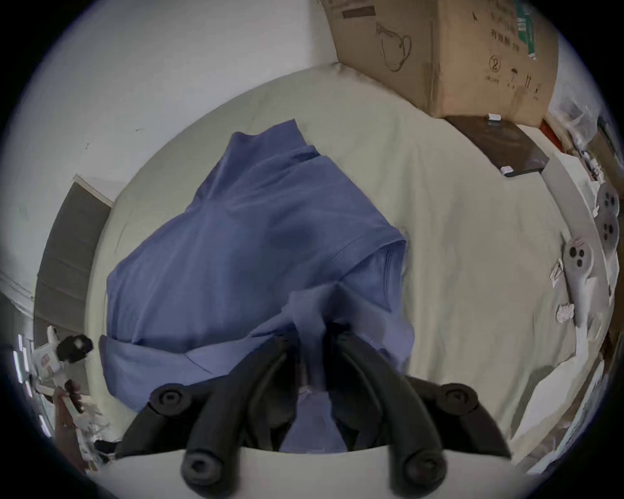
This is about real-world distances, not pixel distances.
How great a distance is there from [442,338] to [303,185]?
219 mm

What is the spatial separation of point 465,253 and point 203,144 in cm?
58.4

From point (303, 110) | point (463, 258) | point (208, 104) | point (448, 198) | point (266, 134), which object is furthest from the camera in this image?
point (208, 104)

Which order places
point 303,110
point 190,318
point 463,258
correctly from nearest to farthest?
point 463,258 < point 190,318 < point 303,110

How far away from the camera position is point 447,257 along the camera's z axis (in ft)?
0.486

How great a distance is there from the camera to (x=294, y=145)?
249mm

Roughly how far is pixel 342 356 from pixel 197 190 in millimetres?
325

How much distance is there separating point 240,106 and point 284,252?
0.570 m

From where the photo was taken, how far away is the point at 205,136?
411mm

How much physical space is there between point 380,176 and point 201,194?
274 millimetres

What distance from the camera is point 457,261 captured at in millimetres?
144

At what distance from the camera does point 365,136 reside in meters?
0.237

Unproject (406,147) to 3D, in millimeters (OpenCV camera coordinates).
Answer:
(131, -143, 211)

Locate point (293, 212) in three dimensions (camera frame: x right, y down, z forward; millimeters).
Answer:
(-20, -42, 203)

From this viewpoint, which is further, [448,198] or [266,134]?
[266,134]

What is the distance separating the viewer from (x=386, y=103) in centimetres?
26.8

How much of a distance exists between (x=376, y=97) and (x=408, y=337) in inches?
16.73

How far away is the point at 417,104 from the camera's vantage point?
9.88 inches

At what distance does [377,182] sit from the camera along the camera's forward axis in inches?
7.85

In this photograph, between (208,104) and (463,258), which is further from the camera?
(208,104)

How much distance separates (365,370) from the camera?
0.061 m

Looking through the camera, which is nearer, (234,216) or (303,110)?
(234,216)

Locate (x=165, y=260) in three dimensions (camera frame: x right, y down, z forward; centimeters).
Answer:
(-24.6, 1.7, 24.7)
